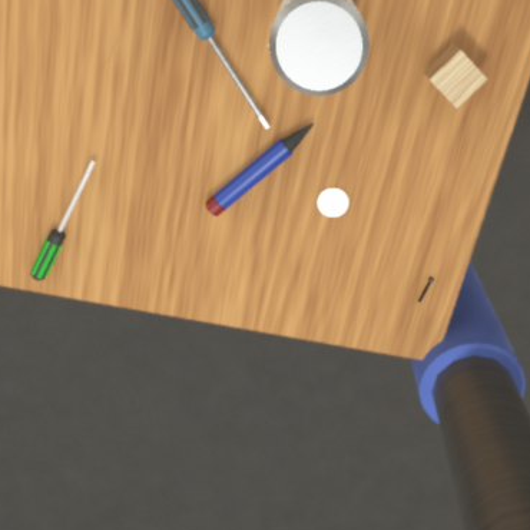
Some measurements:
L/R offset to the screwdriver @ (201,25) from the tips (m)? Around 0.082 m left.
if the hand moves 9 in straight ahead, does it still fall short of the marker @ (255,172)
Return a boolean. True
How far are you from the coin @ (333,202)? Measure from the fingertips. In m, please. approx 0.446 m
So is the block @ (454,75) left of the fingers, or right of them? The answer is right.
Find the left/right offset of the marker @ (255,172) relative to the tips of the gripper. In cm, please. Just about 4.9 cm left.
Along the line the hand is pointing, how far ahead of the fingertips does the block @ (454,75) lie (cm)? Roughly 40.3 cm ahead of the tips.
